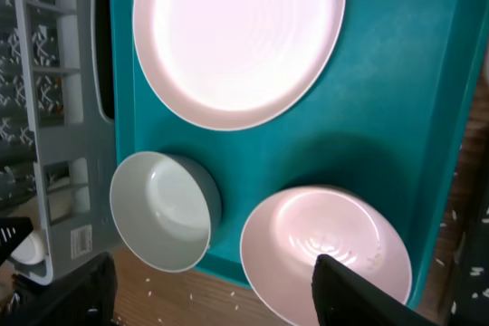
From the fingertips, the distance to the pink bowl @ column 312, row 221 comes to 7.2 in.
